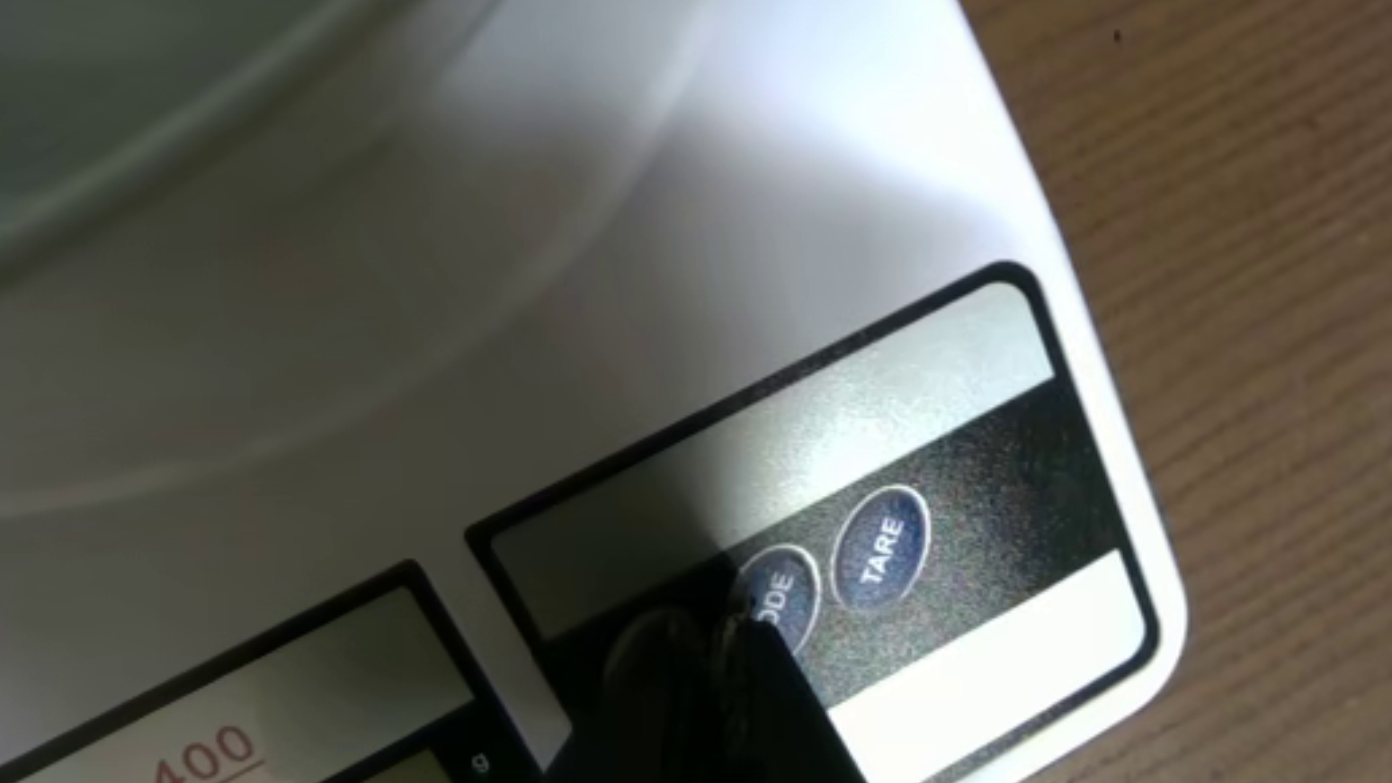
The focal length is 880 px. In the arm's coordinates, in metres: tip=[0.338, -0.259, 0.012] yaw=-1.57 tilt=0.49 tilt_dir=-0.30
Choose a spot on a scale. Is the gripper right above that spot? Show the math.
Scale: at (648, 309)
Going straight down, the gripper lands at: (702, 675)
Error right in the picture ≈ -0.006 m
Error up in the picture ≈ 0.040 m
Picture right, in the arm's axes = (cos(yaw), sin(yaw)) = (cos(-1.57), sin(-1.57)) = (0.001, -1.000)
Picture up, in the arm's axes = (-sin(yaw), cos(yaw)) = (1.000, 0.001)
Move = error right × picture right + error up × picture up = -0.006 × (0.001, -1.000) + 0.040 × (1.000, 0.001) = (0.040, 0.006) m
New position = tip + move = (0.338, -0.259) + (0.040, 0.006) = (0.378, -0.253) m
Distance to move = √(0.040² + 0.006²) = 0.040 m
Lined up (within 0.02 m)? 0.040 ≥ 0.02, so no
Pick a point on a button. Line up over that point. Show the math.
Button: at (780, 595)
Going straight down, the gripper lands at: (702, 675)
Error right in the picture ≈ 0.009 m
Error up in the picture ≈ 0.008 m
Picture right, in the arm's axes = (cos(yaw), sin(yaw)) = (cos(-1.57), sin(-1.57)) = (0.001, -1.000)
Picture up, in the arm's axes = (-sin(yaw), cos(yaw)) = (1.000, 0.001)
Move = error right × picture right + error up × picture up = 0.009 × (0.001, -1.000) + 0.008 × (1.000, 0.001) = (0.008, -0.009) m
New position = tip + move = (0.338, -0.259) + (0.008, -0.009) = (0.346, -0.268) m
Distance to move = √(0.008² + (-0.009)²) = 0.012 m
Lined up to begin with (within 0.02 m)? 0.012 < 0.02, so yes
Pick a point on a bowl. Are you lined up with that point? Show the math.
Bowl: at (111, 41)
Going straight down, the gripper lands at: (702, 675)
Error right in the picture ≈ -0.061 m
Error up in the picture ≈ 0.066 m
Picture right, in the arm's axes = (cos(yaw), sin(yaw)) = (cos(-1.57), sin(-1.57)) = (0.001, -1.000)
Picture up, in the arm's axes = (-sin(yaw), cos(yaw)) = (1.000, 0.001)
Move = error right × picture right + error up × picture up = -0.061 × (0.001, -1.000) + 0.066 × (1.000, 0.001) = (0.066, 0.061) m
New position = tip + move = (0.338, -0.259) + (0.066, 0.061) = (0.404, -0.198) m
Distance to move = √(0.066² + 0.061²) = 0.090 m
Lined up (within 0.02 m)? 0.090 ≥ 0.02, so no
